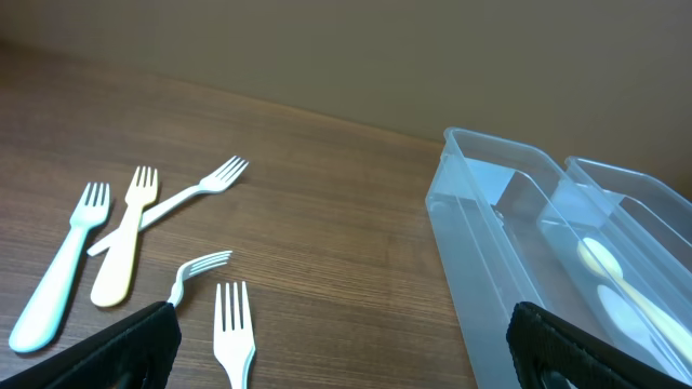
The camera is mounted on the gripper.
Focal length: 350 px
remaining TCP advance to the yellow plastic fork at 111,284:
12.5 cm
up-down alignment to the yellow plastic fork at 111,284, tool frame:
9.5 cm down
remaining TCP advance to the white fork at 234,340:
10.2 cm
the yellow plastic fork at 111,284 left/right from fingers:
16.8 cm to the left
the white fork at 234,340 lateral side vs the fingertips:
left
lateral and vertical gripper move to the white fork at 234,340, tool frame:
7.7 cm to the left, then 12.5 cm down
